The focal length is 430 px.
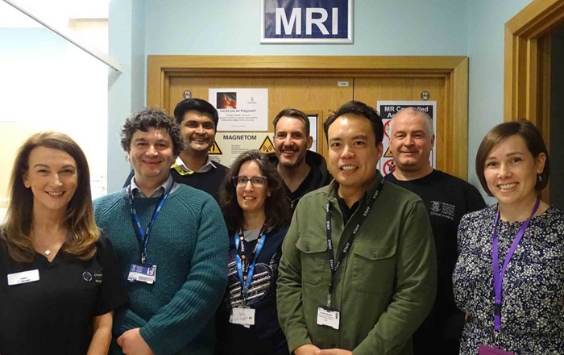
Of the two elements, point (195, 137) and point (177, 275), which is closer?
point (177, 275)

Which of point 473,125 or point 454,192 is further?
point 473,125

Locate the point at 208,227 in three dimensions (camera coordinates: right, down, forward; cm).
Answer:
(-30, 20, 177)

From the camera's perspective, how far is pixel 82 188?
1.67m

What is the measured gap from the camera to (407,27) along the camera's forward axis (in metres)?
3.02

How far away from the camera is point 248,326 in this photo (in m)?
1.83

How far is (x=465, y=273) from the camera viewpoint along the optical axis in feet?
5.26

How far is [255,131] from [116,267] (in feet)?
5.65

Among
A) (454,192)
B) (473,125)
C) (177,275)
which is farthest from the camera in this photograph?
(473,125)

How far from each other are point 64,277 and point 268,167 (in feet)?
3.22

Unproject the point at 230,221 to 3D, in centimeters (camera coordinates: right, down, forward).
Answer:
(-25, 21, 204)

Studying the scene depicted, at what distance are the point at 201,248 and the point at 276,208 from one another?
0.45m

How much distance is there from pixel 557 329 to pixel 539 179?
0.51 metres

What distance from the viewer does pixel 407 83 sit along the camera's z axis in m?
3.13

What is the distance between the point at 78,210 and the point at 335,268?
1.01 metres

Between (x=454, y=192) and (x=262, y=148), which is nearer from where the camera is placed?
(x=454, y=192)

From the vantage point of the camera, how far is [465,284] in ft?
5.24

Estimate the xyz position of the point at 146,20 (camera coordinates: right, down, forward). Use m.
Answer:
(-0.97, -1.12, 3.09)

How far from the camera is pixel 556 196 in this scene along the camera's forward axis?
3045mm

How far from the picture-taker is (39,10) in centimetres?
204

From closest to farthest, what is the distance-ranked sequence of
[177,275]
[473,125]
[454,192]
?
[177,275] → [454,192] → [473,125]

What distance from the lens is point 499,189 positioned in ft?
5.07

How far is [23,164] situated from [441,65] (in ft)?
8.53
